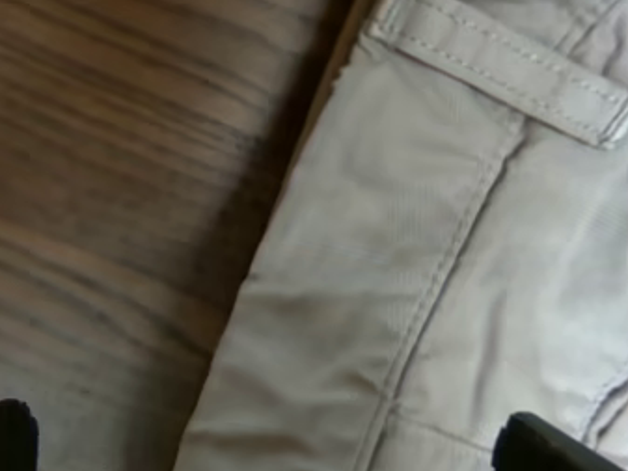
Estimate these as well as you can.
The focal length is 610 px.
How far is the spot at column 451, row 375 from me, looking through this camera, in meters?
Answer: 0.147 meters
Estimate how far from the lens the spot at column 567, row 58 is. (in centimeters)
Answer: 13.9 centimeters
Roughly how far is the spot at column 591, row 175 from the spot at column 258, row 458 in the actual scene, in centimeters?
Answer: 10.3 centimeters
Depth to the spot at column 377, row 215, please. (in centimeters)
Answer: 14.0 centimeters
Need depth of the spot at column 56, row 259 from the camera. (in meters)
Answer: 0.138 meters
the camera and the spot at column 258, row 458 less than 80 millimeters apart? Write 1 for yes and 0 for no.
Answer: 0
